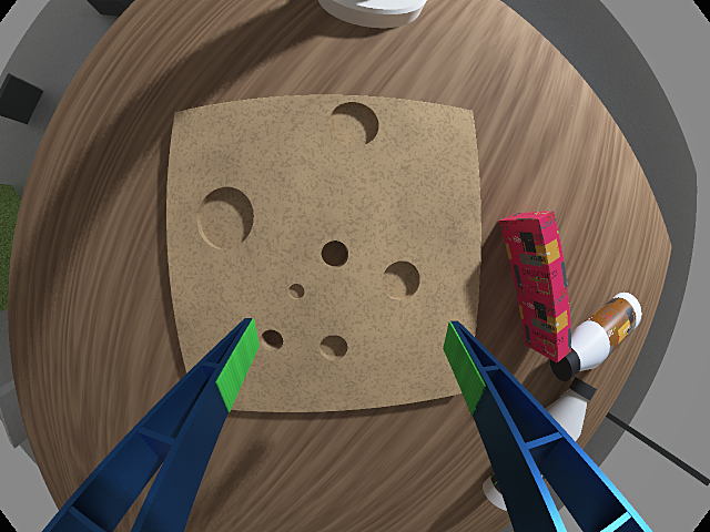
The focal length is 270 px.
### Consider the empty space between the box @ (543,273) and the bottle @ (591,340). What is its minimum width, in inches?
0.7

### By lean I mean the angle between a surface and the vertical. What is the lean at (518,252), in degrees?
0

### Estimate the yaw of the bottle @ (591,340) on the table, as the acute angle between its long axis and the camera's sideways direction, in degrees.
17

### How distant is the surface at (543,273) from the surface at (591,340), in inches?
4.2

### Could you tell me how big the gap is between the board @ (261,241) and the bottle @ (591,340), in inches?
3.6

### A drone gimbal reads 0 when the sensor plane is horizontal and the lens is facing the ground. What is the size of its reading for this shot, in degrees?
10

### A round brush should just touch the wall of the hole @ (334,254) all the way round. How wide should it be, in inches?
0.6

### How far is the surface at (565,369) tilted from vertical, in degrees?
1

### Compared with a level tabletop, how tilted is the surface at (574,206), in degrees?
0

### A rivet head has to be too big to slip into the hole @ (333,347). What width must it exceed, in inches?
0.7

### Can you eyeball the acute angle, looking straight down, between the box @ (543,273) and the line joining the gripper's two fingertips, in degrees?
67

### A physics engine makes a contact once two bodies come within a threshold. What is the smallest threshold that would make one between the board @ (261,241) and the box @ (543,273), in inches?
0.9

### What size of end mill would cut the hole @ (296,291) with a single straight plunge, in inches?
0.4

